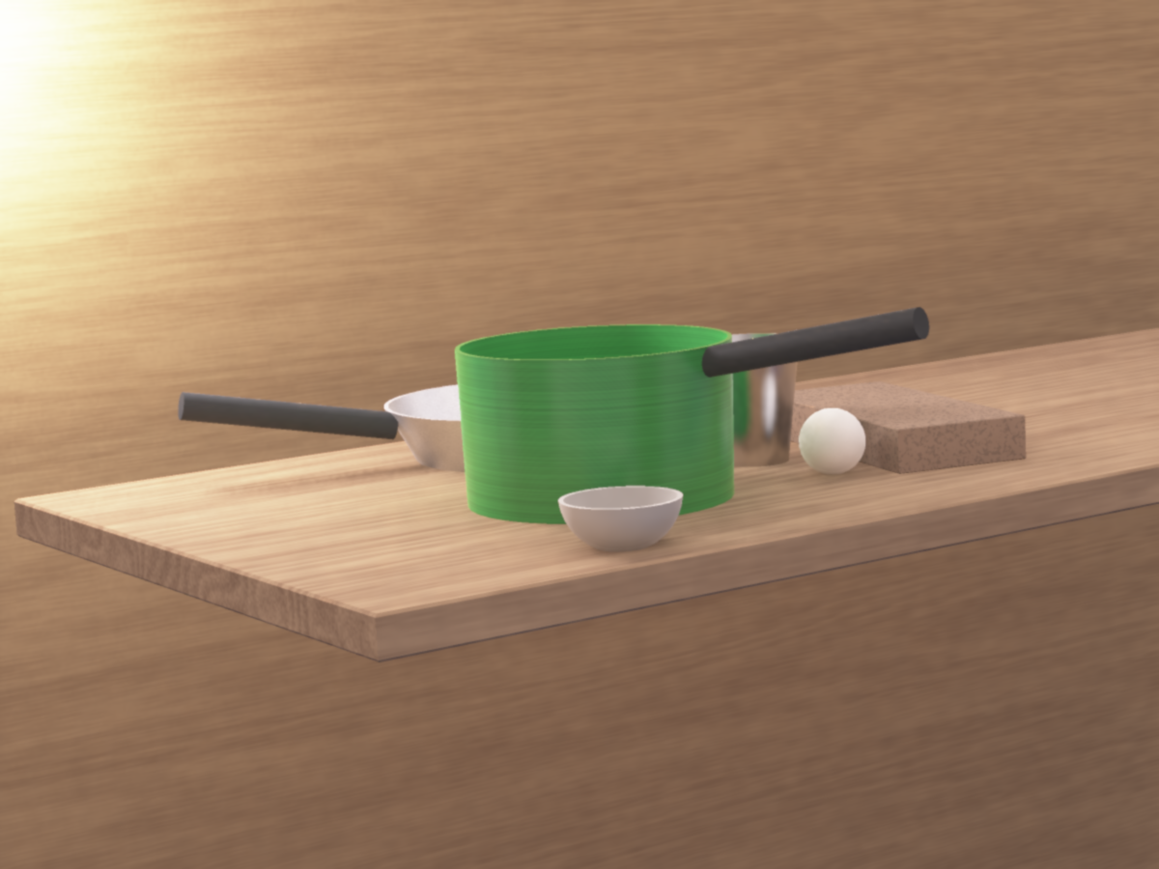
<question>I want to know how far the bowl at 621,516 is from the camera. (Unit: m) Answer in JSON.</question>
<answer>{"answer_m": 1.64}</answer>
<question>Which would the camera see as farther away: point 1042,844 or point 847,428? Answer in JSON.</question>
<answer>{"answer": "point 1042,844"}</answer>
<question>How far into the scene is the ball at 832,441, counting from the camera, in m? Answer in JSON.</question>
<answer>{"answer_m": 1.88}</answer>
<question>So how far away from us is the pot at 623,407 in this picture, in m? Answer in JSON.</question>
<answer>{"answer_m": 1.75}</answer>
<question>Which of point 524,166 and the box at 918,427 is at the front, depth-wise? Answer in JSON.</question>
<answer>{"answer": "box at 918,427"}</answer>
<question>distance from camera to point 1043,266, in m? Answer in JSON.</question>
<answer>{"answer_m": 2.86}</answer>
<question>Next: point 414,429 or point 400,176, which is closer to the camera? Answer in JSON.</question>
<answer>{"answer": "point 414,429"}</answer>
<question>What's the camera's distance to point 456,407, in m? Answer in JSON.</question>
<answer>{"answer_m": 2.16}</answer>
